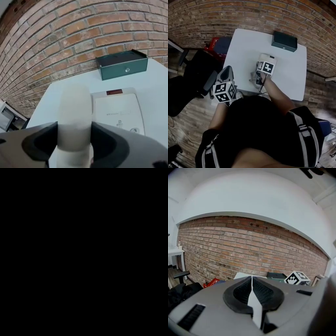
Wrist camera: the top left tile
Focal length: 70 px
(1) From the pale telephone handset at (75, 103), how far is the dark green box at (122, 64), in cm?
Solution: About 28.1 centimetres
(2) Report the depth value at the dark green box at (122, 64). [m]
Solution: About 0.274 metres
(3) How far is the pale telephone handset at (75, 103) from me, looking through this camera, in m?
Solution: About 0.093 metres
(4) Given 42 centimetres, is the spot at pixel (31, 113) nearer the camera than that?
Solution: Nope
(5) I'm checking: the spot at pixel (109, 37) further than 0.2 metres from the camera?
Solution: Yep
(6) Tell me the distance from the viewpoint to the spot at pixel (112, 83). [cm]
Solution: About 29.3 centimetres
